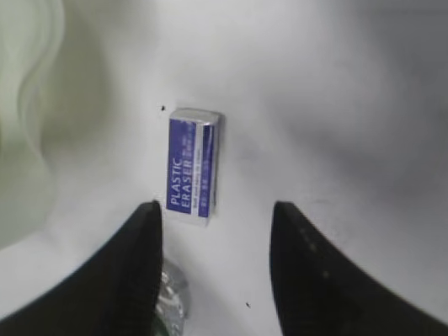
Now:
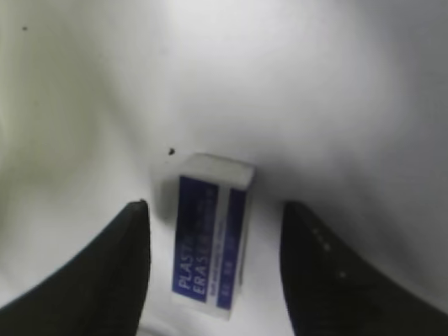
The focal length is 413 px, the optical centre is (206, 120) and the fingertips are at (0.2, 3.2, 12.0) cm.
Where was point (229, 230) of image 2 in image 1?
[205, 155]
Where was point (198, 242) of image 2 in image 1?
[183, 167]
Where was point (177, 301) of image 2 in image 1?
[170, 215]
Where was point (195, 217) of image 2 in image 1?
[181, 148]
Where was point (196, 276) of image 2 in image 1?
[183, 194]
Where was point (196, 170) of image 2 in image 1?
[180, 115]
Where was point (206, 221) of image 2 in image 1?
[188, 150]
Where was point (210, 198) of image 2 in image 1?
[191, 133]
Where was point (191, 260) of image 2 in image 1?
[179, 181]
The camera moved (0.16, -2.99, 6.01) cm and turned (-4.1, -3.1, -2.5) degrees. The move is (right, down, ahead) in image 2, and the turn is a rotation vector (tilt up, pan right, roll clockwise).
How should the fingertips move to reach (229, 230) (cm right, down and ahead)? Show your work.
Match in image 1: (205, 155)
Lens distortion: small
Without the rotation = (205, 155) rotated by (4.1, 3.1, 2.5) degrees = (226, 126)
Disparity in y = 126 - 230 = -104 px
Pixels from centre = 126 - 120 = 6 px
Depth = (focal length × move down - pixels from centre × move ahead) / disparity = (413 × (-2.99) - 6 × 6.01) / (-104) = (-1234.87 - 36.06) / (-104) = -1270.93 / (-104) = 12.2 cm
Right of the camera = (x - centre x) × depth / focal length = (229 - 206) × 12.2 / 413 = 0.7 cm
Down from the camera = (y - centre y) × depth / focal length = (230 - 120) × 12.2 / 413 = 3.2 cm
Offset = (right, down, depth) - fingertips = (0.7, 3.2, 12.2) - (0.2, 3.2, 12.0) = (0.5, 0.0, 0.2) cm
Between the fingers? yes
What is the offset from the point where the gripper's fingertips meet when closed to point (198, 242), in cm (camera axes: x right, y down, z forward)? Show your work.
Match in image 1: (183, 167)
Lens distortion: small
Without the rotation = (183, 167) rotated by (4.1, 3.1, 2.5) degrees = (204, 137)
Disparity in y = 137 - 242 = -105 px
Pixels from centre = 137 - 120 = 17 px
Depth = (focal length × move down - pixels from centre × move ahead) / disparity = (413 × (-2.99) - 17 × 6.01) / (-105) = (-1234.87 - 102.17) / (-105) = -1337.04 / (-105) = 12.7 cm
Right of the camera = (x - centre x) × depth / focal length = (198 - 206) × 12.7 / 413 = -0.2 cm
Down from the camera = (y - centre y) × depth / focal length = (242 - 120) × 12.7 / 413 = 3.8 cm
Offset = (right, down, depth) - fingertips = (-0.2, 3.8, 12.7) - (0.2, 3.2, 12.0) = (-0.4, 0.6, 0.7) cm
Between the fingers? yes
